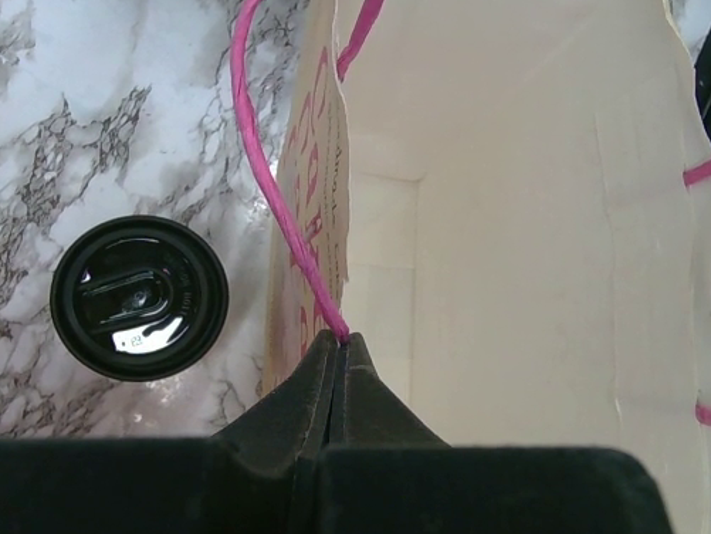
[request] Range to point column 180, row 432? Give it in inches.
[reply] about 14.9 in
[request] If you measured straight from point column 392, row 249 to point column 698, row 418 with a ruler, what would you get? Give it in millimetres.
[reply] about 234 mm
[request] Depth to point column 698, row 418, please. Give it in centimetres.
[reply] about 18.7 cm
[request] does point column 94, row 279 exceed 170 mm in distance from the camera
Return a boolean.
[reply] true
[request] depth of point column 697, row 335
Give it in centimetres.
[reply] about 19.3 cm
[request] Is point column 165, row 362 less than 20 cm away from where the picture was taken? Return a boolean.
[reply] false
